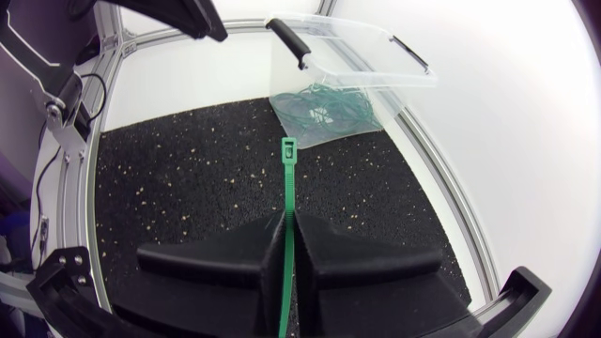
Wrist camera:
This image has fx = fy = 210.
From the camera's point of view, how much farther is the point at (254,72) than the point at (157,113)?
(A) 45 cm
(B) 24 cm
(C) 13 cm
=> (C) 13 cm
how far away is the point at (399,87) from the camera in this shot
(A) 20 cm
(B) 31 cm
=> (B) 31 cm
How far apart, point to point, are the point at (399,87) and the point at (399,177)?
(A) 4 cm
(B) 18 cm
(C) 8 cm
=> (B) 18 cm
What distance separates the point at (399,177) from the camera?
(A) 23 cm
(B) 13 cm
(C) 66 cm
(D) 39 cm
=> (D) 39 cm
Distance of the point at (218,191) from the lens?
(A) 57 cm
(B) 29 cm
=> (B) 29 cm
